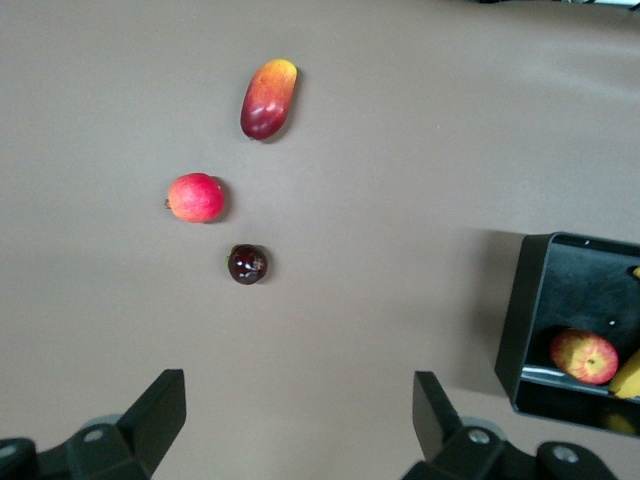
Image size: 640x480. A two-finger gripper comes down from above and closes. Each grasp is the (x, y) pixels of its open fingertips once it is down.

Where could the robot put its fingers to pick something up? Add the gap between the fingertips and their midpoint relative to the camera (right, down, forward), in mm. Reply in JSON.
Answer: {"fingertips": [[238, 238], [261, 286]], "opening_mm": 83, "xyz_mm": [-113, 28, 598]}

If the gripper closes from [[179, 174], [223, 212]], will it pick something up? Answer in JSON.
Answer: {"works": true}

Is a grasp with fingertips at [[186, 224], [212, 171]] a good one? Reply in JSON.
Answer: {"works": true}

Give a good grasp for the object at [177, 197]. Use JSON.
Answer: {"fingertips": [[196, 227], [198, 168]]}

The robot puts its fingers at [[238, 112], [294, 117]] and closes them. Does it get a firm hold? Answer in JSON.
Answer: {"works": true}

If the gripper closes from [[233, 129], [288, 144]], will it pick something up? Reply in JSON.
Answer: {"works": false, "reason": "slips"}

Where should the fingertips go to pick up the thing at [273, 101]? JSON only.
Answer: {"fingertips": [[243, 95], [296, 109]]}

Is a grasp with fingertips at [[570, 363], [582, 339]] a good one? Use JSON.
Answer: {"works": false, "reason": "too_narrow"}

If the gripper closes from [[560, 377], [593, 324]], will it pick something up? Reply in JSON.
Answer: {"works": true}

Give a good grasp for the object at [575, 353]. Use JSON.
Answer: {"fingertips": [[560, 377], [600, 328]]}

